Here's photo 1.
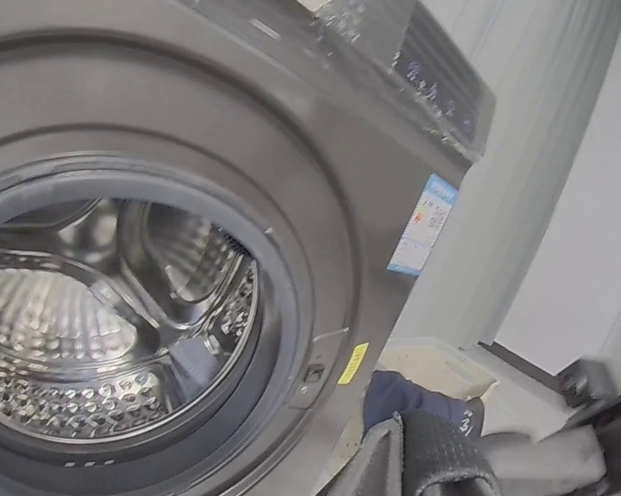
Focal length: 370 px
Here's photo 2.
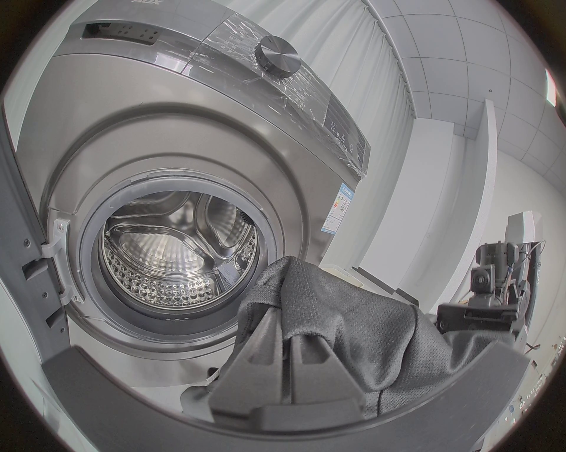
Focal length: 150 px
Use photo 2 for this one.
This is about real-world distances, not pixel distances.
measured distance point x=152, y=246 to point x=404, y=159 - 295.8 cm
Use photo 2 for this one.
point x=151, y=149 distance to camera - 12.1 cm
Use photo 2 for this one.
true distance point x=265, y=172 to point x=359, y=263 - 246.6 cm
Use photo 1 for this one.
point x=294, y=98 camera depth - 24.6 cm
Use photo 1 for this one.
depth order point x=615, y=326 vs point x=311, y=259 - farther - Point x=615, y=326
